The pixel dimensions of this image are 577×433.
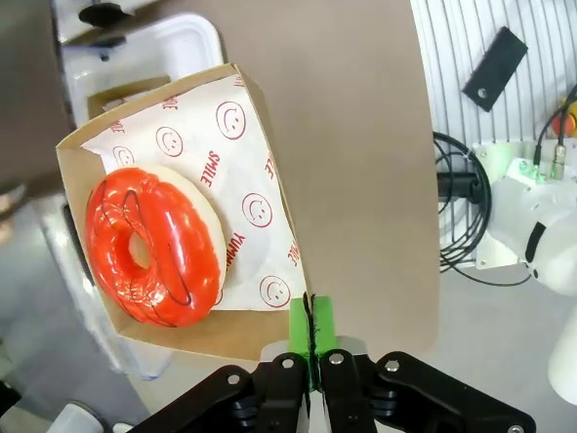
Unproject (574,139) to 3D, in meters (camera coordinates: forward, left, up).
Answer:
(0.495, -0.535, 0.143)

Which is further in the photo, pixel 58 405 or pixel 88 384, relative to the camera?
pixel 58 405

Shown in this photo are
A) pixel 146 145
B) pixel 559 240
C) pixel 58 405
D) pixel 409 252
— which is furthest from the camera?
pixel 58 405

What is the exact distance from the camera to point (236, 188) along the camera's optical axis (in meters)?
0.167

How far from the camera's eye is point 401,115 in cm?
42.3

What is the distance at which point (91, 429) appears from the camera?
217.9cm

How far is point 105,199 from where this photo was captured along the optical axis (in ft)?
0.522

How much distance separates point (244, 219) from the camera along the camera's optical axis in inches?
6.76

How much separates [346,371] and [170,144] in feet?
0.440

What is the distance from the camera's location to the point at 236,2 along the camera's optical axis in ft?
1.290

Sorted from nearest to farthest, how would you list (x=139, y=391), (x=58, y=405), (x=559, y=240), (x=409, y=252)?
(x=559, y=240)
(x=409, y=252)
(x=139, y=391)
(x=58, y=405)

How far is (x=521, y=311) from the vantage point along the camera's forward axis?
99.9 centimetres

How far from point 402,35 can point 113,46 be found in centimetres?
37.5

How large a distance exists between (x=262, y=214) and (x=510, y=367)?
1.419 metres

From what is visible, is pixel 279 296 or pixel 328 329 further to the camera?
pixel 279 296

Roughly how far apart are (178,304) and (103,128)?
10.6 cm

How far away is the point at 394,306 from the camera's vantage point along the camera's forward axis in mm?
524

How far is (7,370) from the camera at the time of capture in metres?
2.306

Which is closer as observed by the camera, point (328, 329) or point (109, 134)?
point (328, 329)

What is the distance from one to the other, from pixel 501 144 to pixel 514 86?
110 millimetres

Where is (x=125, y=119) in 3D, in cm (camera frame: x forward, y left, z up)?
(17.1, 8.7, 5.2)

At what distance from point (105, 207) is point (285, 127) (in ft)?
1.045

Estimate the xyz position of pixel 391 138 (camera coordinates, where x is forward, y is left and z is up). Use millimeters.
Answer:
(435, -133, 100)
